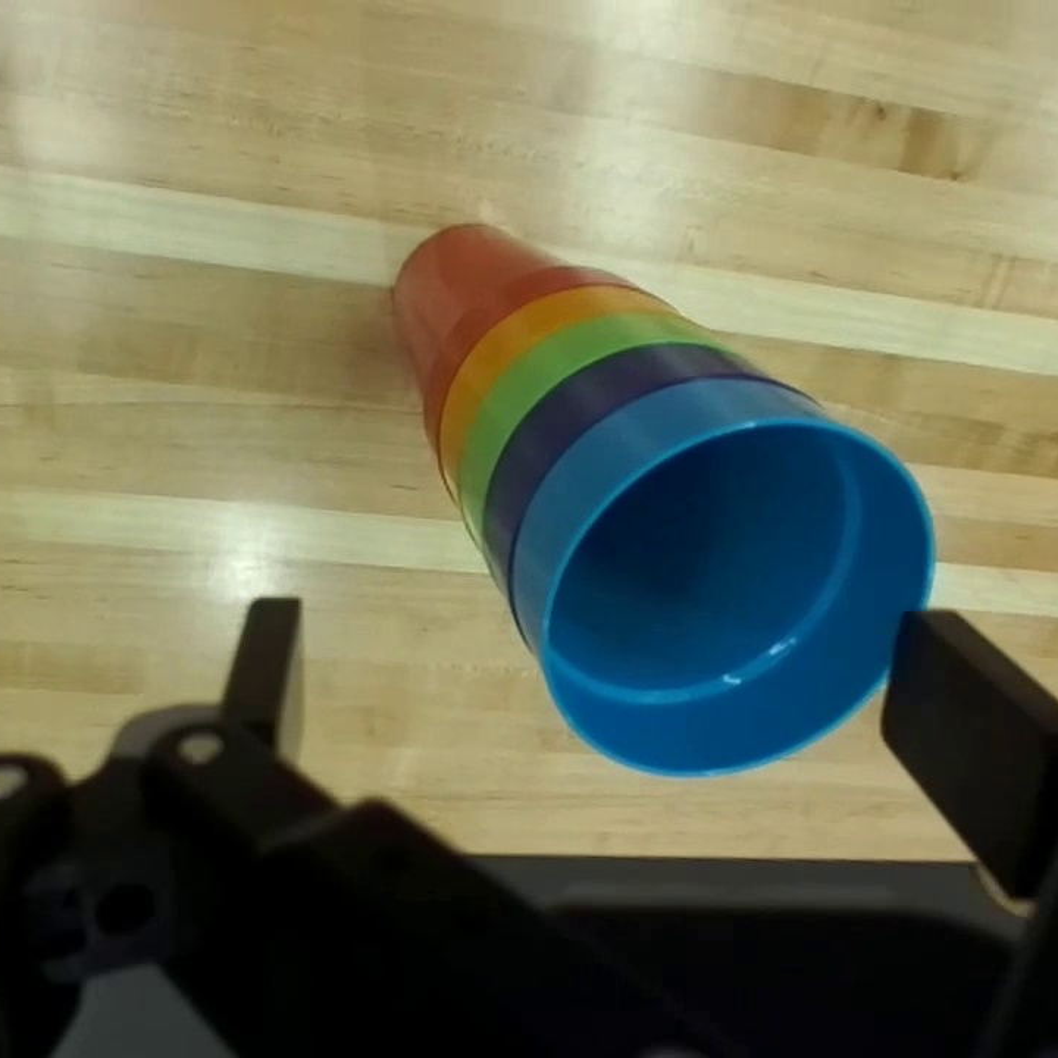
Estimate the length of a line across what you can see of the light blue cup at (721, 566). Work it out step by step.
True span ≈ 9.0 cm
Endpoints: (602, 752), (822, 410)
Apparent span = √((822 - 602)² + (752 - 410)²) = 407 px
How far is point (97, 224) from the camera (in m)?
0.42
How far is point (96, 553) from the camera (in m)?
0.48
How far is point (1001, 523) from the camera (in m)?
0.56
